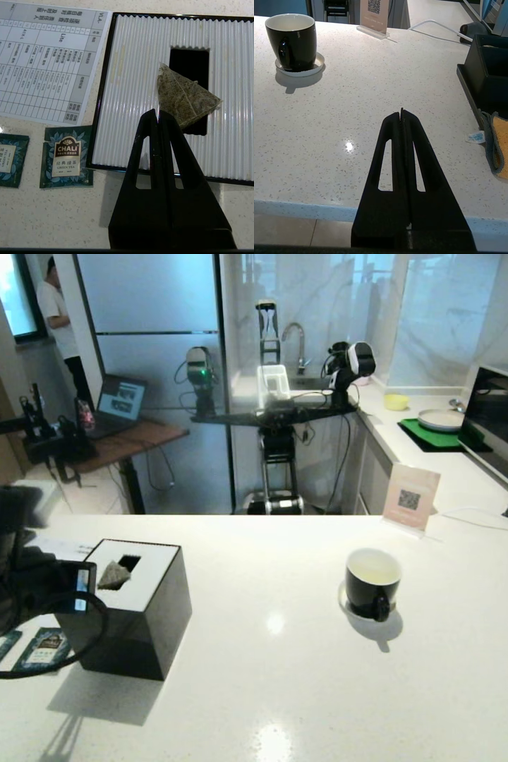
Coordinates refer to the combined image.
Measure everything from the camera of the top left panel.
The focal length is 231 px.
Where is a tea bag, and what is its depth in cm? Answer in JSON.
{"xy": [184, 96], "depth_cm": 16.6}
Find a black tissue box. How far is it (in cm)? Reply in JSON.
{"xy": [239, 105], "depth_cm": 16.9}
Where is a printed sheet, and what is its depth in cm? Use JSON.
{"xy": [14, 60], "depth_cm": 37.9}
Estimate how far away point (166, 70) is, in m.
0.177
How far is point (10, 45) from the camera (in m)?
0.388
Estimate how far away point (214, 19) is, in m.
0.193
